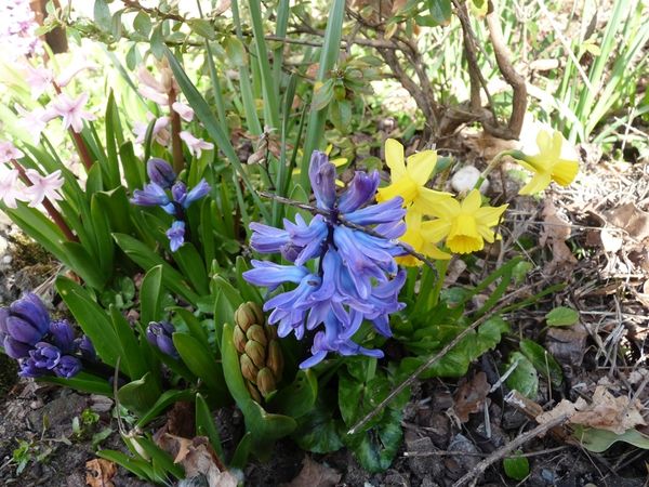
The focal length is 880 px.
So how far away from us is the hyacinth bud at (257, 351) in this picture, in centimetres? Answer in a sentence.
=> The estimated depth of the hyacinth bud at (257, 351) from the camera is 52.3cm.
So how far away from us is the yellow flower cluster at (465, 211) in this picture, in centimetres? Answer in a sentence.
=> The estimated depth of the yellow flower cluster at (465, 211) from the camera is 49.6cm.
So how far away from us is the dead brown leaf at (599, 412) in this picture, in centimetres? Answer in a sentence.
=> The estimated depth of the dead brown leaf at (599, 412) from the camera is 56.5cm.
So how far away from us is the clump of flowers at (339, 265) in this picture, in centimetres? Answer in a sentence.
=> The estimated depth of the clump of flowers at (339, 265) from the camera is 45.5cm.
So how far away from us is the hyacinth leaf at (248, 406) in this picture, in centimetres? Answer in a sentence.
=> The estimated depth of the hyacinth leaf at (248, 406) from the camera is 53.4cm.
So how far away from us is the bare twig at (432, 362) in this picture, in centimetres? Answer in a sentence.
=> The estimated depth of the bare twig at (432, 362) from the camera is 55.4cm.
